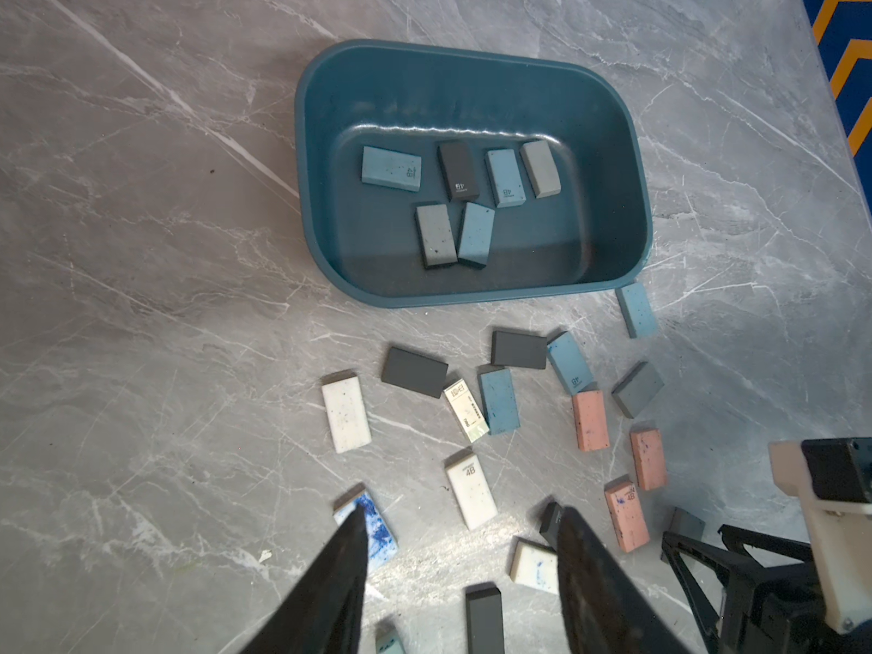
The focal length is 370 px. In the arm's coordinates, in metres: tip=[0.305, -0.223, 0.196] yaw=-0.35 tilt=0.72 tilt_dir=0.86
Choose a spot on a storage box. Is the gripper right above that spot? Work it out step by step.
Storage box: pixel (453, 91)
Where the gripper would land: (393, 446)
Error right in the image ≈ 0.031 m
Error up in the image ≈ 0.244 m
Image right, in the arm's axes = (cos(yaw), sin(yaw)) = (cos(-0.35), sin(-0.35)) = (0.939, -0.343)
Image up, in the arm's axes = (-sin(yaw), cos(yaw)) = (0.343, 0.939)
Move = error right × image right + error up × image up = 0.031 × (0.939, -0.343) + 0.244 × (0.343, 0.939) = (0.113, 0.218) m
Target = tip + move = (0.305, -0.223) + (0.113, 0.218) = (0.418, -0.005) m
Length of the move = √(0.113² + 0.218²) = 0.246 m
Lined up (within 0.02 m)? 0.246 ≥ 0.02, so no
